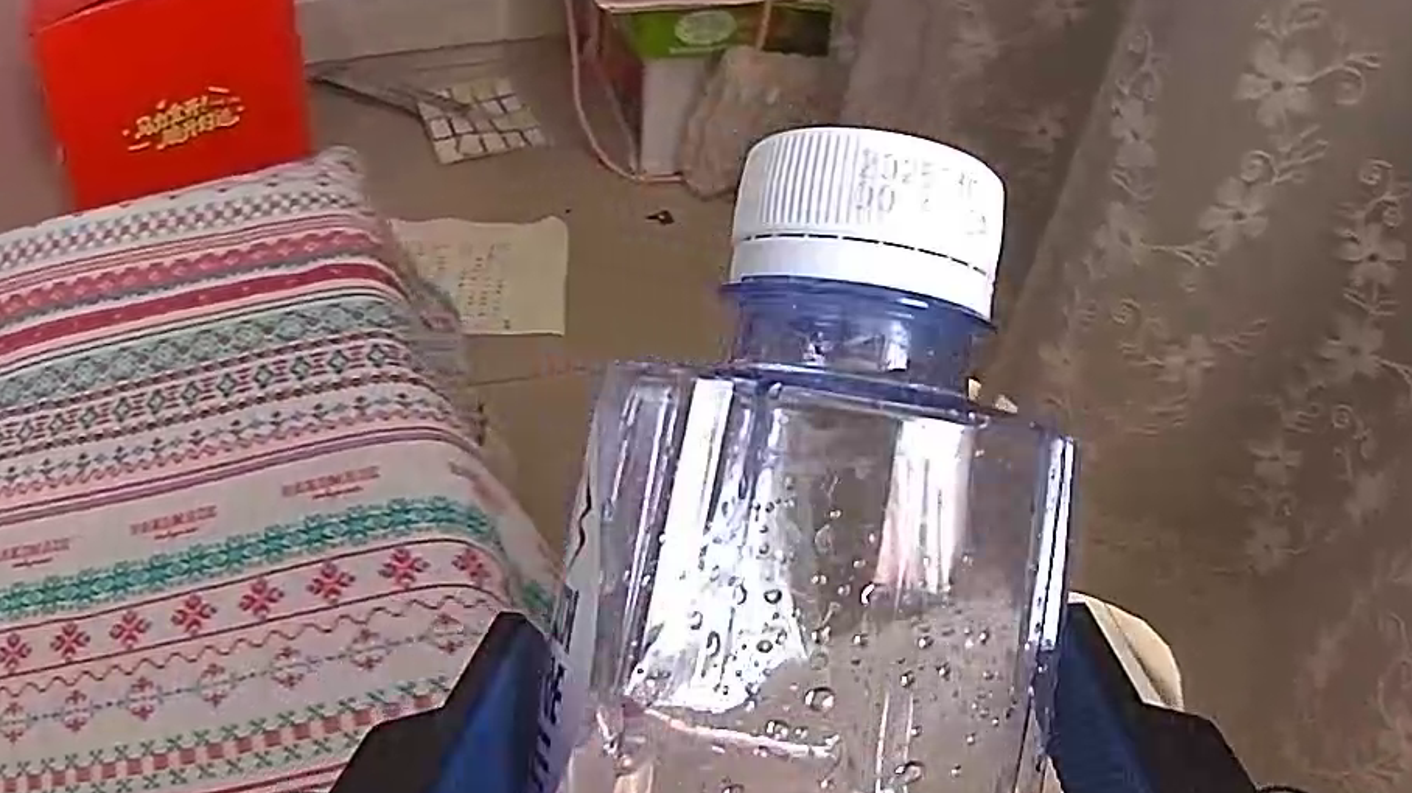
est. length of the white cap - 3.0 centimeters
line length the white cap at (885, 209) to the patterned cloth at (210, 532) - 33.9 centimeters
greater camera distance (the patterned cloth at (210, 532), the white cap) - The patterned cloth
